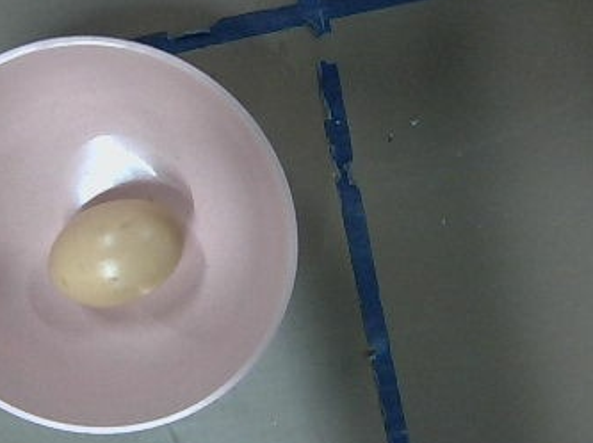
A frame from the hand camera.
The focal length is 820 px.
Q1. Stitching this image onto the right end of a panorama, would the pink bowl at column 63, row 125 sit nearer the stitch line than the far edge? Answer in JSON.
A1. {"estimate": "yes"}

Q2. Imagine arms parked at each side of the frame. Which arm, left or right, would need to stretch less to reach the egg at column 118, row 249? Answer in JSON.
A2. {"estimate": "left"}

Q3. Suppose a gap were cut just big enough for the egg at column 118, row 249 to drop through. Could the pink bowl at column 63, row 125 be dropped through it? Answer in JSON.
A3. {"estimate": "no"}

